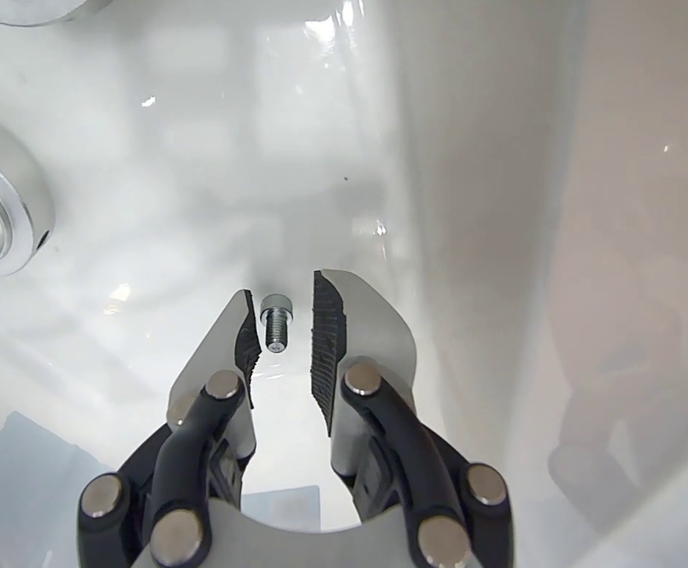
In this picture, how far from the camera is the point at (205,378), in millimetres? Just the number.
87

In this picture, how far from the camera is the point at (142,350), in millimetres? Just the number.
152

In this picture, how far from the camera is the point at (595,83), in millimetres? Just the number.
96

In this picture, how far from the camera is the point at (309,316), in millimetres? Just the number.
144

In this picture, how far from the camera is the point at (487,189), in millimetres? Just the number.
112

